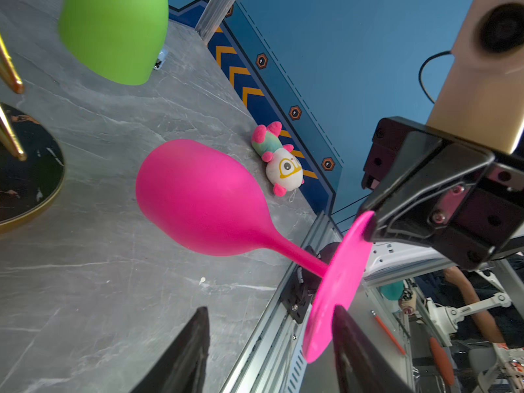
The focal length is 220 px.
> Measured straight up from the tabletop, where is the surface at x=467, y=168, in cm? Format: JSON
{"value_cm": 34.9}
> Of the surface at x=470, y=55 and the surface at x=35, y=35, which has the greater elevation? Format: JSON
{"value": "surface at x=470, y=55"}
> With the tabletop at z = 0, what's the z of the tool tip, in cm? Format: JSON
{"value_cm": 25.8}
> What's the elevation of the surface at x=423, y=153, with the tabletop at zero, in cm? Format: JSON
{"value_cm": 33.6}
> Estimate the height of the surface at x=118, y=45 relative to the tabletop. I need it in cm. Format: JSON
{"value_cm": 17.9}
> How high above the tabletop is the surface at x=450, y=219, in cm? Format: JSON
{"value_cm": 33.0}
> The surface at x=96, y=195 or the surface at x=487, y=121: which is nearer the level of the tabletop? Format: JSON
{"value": "surface at x=96, y=195"}
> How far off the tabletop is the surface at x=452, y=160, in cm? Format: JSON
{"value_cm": 34.6}
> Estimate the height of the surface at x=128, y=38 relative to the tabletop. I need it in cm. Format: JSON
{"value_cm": 19.0}
